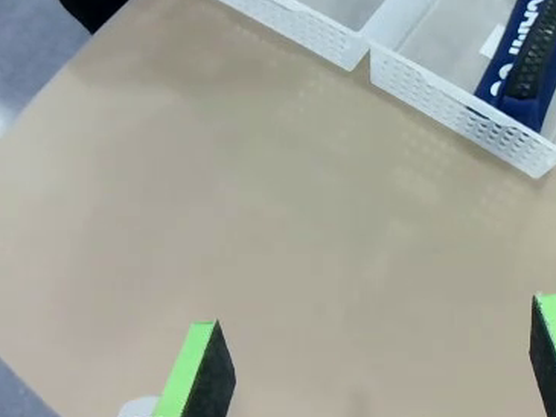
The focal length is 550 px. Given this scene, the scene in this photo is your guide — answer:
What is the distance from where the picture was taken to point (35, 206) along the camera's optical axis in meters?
0.50

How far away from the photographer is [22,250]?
1.599ft

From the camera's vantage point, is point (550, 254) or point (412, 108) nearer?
point (550, 254)

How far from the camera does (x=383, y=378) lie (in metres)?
0.44

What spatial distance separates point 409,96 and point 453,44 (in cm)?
9.5

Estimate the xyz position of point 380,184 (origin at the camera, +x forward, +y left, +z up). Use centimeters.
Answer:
(49.5, -9.2, 2.1)

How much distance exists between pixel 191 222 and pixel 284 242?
0.09 meters

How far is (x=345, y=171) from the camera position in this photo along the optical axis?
0.50 m

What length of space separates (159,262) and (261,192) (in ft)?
0.36

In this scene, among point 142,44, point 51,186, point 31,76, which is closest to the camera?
point 51,186

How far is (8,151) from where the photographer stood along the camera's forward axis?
0.53m

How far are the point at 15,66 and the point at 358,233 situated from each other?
1.61 meters

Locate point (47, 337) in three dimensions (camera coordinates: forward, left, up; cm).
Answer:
(45.8, 20.6, -11.6)

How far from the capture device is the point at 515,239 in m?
0.47

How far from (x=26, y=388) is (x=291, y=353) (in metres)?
1.18

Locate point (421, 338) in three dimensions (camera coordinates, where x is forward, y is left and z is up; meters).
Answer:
(0.446, -0.118, -0.111)

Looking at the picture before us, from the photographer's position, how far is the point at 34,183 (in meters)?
0.51

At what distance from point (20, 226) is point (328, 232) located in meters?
0.29

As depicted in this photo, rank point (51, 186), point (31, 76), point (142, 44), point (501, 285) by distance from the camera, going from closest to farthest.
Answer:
1. point (501, 285)
2. point (51, 186)
3. point (142, 44)
4. point (31, 76)

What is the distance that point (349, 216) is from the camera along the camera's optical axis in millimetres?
487

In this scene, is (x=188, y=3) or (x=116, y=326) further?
(x=188, y=3)

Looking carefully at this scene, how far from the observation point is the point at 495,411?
1.376ft
